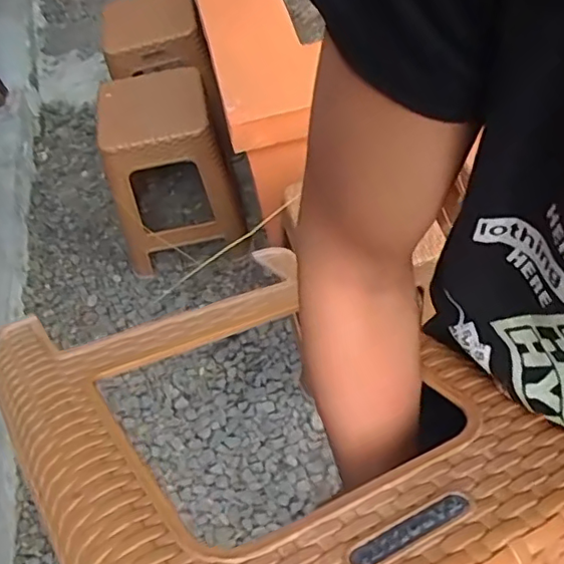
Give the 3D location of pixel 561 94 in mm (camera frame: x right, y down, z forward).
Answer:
(92, -62, 199)

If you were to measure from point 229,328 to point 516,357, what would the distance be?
25.1 centimetres

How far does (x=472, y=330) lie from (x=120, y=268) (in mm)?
1523

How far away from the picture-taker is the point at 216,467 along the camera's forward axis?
56.30 inches

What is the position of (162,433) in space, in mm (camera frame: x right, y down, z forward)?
(-303, 380, 1476)

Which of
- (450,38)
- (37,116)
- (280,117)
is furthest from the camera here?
(37,116)

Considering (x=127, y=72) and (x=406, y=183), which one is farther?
(x=127, y=72)

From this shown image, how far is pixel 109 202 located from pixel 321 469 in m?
1.116

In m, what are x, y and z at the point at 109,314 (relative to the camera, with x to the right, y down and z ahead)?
(-0.491, 0.093, 1.670)

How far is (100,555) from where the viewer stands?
30.0 centimetres

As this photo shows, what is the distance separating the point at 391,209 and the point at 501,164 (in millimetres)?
57

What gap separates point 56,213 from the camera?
190.7 centimetres

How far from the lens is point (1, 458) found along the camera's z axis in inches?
53.95

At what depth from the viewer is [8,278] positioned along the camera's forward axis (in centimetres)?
174.0

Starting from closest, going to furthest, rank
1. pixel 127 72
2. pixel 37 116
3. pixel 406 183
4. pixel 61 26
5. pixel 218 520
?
pixel 406 183 → pixel 218 520 → pixel 127 72 → pixel 37 116 → pixel 61 26

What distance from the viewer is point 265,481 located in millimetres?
1399

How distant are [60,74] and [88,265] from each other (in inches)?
41.37

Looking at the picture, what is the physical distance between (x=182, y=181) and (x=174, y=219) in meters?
0.206

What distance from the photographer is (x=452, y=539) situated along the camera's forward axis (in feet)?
0.900

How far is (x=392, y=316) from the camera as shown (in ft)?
1.223

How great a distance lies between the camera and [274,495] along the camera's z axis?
1372mm

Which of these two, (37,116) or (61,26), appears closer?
(37,116)

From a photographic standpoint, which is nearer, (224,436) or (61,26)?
(224,436)
